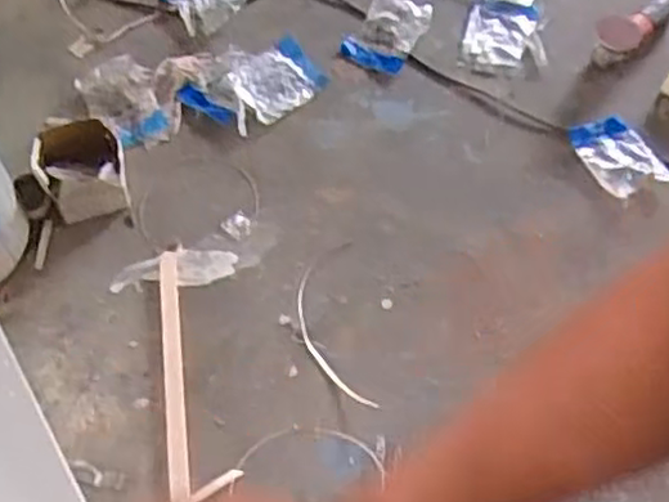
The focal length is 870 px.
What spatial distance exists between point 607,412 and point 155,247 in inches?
48.00

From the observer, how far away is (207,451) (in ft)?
4.35

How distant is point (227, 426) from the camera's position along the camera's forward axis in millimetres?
1351

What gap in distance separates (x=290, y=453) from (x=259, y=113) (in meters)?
0.66

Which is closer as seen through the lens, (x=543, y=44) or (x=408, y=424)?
(x=408, y=424)

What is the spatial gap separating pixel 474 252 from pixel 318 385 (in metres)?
0.37

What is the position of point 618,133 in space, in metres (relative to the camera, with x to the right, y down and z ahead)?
(0.525, -0.219, 1.669)

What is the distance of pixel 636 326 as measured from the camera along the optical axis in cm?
39.8

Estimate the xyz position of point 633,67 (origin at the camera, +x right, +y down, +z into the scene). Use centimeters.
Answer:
(57.1, -35.1, 172.4)

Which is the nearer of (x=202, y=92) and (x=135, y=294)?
(x=135, y=294)

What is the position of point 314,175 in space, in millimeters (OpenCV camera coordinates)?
(-37, -138, 1605)

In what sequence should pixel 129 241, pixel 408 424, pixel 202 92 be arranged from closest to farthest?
pixel 408 424 → pixel 129 241 → pixel 202 92

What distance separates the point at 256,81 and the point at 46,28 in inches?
18.67

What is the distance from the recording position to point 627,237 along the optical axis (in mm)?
1562

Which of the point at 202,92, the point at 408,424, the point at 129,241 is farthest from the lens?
the point at 202,92

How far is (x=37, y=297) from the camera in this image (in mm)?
1466

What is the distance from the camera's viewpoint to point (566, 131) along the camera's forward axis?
5.476 ft

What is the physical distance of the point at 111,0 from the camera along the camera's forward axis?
1868 mm

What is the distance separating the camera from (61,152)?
59.23 inches

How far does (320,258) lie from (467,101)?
0.44 m

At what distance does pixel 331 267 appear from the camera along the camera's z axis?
1.52 meters

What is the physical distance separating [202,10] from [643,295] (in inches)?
60.95

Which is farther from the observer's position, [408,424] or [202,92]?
[202,92]
